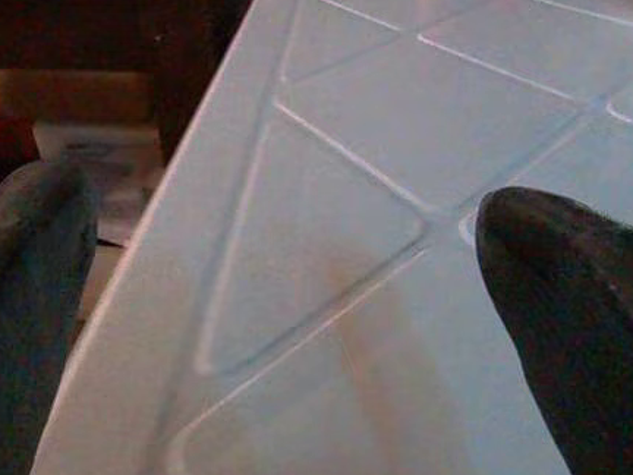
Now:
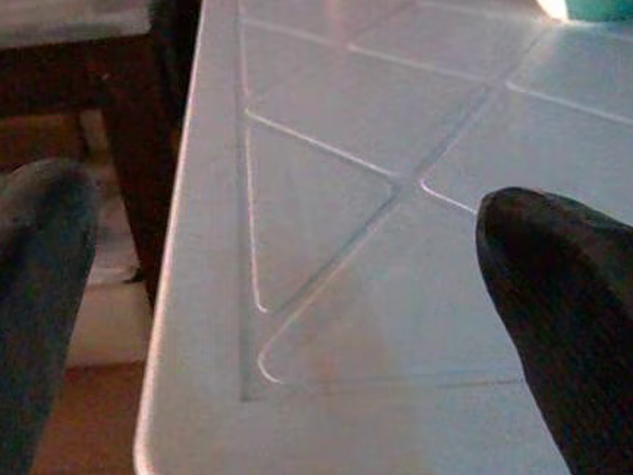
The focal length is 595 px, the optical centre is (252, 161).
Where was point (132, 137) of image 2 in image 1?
[181, 106]
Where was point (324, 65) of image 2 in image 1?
[383, 56]
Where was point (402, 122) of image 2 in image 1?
[458, 140]
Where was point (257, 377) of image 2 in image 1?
[163, 471]
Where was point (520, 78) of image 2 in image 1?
[626, 103]
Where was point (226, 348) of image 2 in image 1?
[142, 418]
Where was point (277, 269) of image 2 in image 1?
[244, 315]
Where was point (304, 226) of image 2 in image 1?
[296, 261]
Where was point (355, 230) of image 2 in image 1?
[358, 279]
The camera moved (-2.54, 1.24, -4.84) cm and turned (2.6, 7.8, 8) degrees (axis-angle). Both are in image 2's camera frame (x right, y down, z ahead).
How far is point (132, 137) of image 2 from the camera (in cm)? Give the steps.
In image 1: (181, 106)
Lens distortion: small
With the camera's turn undone = (181, 106) rotated by (-2.6, -7.8, -8) degrees = (92, 148)
Disparity in x = 92 - 132 = -40 px
Pixels from centre = 92 - 252 = -160 px
Depth = (focal length × move right - pixels from centre × move ahead) / disparity = (595 × (-2.54) - (-160) × (-4.84)) / (-40) = (-1511.3 - 774.4) / (-40) = -2285.7 / (-40) = 57.1 cm
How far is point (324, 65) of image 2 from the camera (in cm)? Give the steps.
In image 1: (383, 56)
Lens distortion: small
With the camera's turn undone = (383, 56) rotated by (-2.6, -7.8, -8) degrees = (286, 74)
Disparity in x = 286 - 324 = -38 px
Pixels from centre = 286 - 252 = 34 px
Depth = (focal length × move right - pixels from centre × move ahead) / disparity = (595 × (-2.54) - 34 × (-4.84)) / (-38) = (-1511.3 - (-164.56)) / (-38) = -1346.74 / (-38) = 35.4 cm
